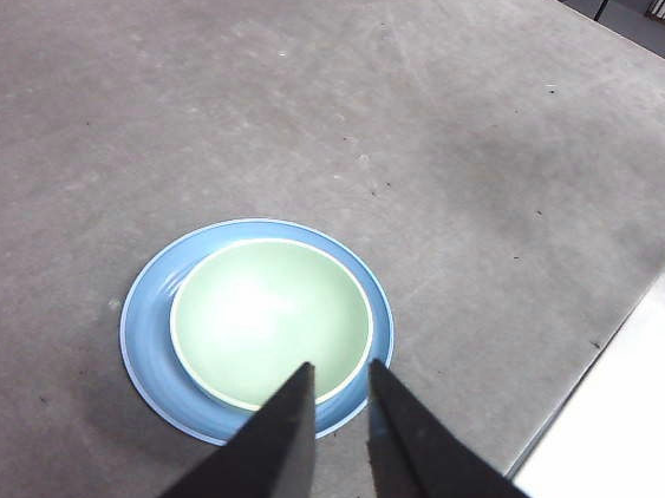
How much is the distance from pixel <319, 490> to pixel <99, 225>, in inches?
It's about 11.3 in.

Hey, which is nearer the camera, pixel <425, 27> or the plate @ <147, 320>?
The plate @ <147, 320> is the nearer one.

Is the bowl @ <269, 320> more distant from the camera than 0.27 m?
Yes

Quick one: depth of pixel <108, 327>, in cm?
The camera is 40.8 cm from pixel <108, 327>.

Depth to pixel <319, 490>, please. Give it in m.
Roughly 0.357 m.

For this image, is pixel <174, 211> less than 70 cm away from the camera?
Yes

